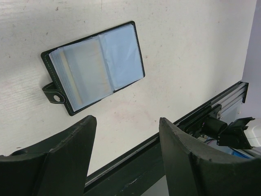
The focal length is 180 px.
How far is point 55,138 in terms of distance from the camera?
3.69 inches

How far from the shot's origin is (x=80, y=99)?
0.900 feet

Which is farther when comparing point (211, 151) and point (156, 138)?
point (156, 138)

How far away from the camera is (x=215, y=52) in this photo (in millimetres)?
495

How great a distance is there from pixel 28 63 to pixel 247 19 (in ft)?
2.08

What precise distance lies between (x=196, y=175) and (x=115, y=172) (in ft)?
1.18

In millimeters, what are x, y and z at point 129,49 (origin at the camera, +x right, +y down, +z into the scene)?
(-2, -82, 297)

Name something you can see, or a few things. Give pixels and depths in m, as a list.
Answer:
- black rail [205,110]: 0.562 m
- holder [97,67]: 0.271 m

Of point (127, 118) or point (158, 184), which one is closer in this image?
point (127, 118)

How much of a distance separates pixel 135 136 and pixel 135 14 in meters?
0.24

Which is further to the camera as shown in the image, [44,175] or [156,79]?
[156,79]

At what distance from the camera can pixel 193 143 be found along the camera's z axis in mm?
88

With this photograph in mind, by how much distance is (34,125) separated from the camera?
252 millimetres

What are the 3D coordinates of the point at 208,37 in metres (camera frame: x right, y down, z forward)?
(0.199, -0.154, 0.449)

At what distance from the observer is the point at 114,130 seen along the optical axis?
0.35m

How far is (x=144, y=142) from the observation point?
41.8 cm

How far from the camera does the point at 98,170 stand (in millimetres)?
354

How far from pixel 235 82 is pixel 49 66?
2.103 feet
